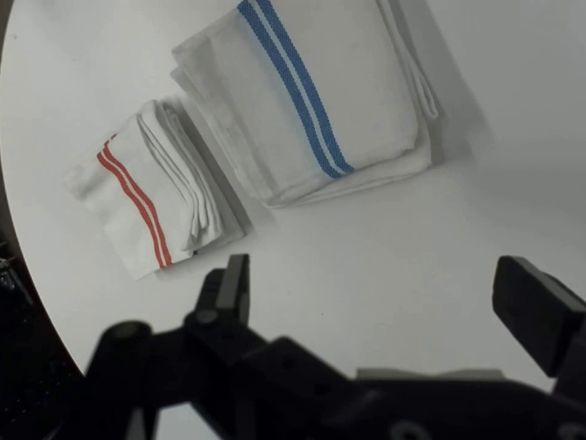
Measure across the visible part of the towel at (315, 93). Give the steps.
Real size ≈ 16.6 cm
Opposite edges: (217, 140), (407, 50)
Size in the image = √((407 - 217)² + (140 - 50)²) = 210 px
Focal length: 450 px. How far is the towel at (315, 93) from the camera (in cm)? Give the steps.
Distance from the camera = focal length × real size / size in the image = 450 × 16.6 / 210 = 35.6 cm
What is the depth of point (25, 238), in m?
0.670
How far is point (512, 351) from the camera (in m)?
0.384
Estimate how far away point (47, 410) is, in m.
1.560
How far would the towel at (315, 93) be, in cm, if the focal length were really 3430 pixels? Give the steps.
Distance from the camera = focal length × real size / size in the image = 3430 × 16.6 / 210 = 271.1 cm
